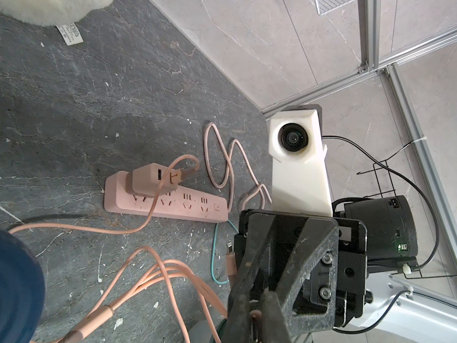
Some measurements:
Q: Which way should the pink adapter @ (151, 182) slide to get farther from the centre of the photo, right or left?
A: left
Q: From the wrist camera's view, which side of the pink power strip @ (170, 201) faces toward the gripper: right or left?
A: right
